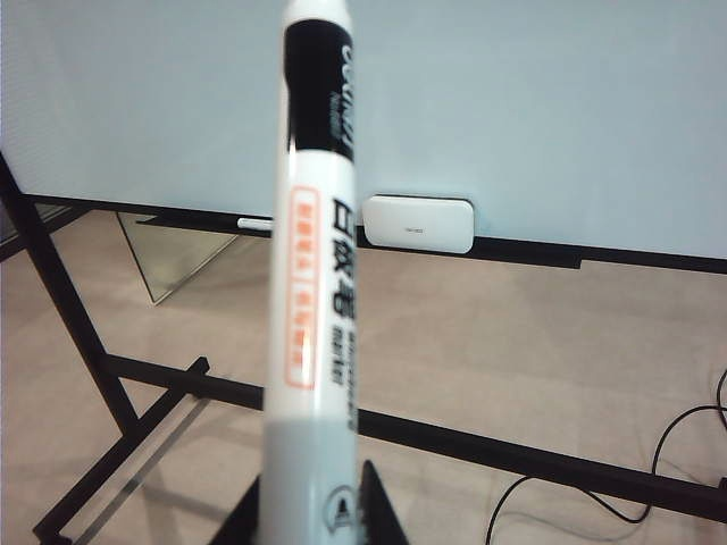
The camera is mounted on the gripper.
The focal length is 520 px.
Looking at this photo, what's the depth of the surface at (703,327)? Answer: Approx. 141.6cm
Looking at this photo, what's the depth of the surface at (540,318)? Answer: Approx. 153.4cm
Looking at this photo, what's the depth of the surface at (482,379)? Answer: Approx. 135.3cm
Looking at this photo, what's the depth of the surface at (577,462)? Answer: Approx. 71.8cm
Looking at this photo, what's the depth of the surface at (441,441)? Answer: Approx. 78.7cm
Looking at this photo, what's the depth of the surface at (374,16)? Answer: Approx. 50.8cm
